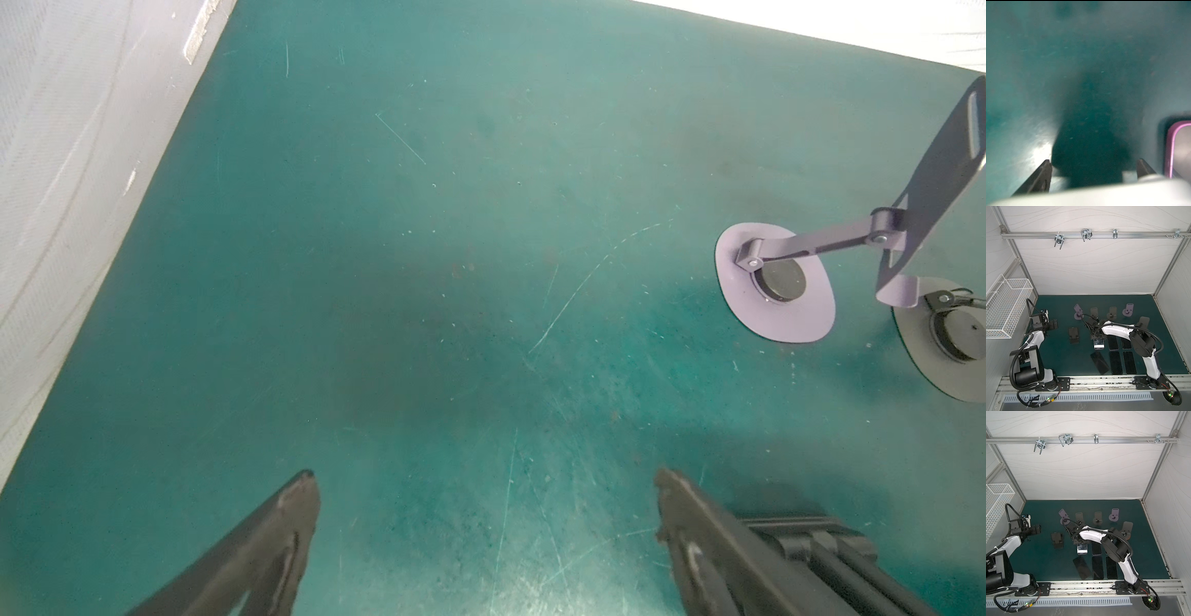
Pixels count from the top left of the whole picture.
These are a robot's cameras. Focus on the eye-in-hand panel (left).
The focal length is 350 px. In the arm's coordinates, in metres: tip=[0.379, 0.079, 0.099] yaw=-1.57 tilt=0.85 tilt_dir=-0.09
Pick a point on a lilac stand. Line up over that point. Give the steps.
Lilac stand: at (773, 282)
Spot straight below the gripper: (465, 472)
Error right in the image ≈ 0.201 m
Error up in the image ≈ 0.104 m
Image right, in the arm's axes = (cos(yaw), sin(yaw)) = (cos(-1.57), sin(-1.57)) = (0.001, -1.000)
Image up, in the arm's axes = (-sin(yaw), cos(yaw)) = (1.000, 0.001)
Move = error right × image right + error up × image up = 0.201 × (0.001, -1.000) + 0.104 × (1.000, 0.001) = (0.104, -0.201) m
Goal = tip + move = (0.379, 0.079) + (0.104, -0.201) = (0.483, -0.122) m
Length of the move = √(0.104² + (-0.201)²) = 0.226 m
Lined up already (within 0.02 m)? 0.226 ≥ 0.02, so no
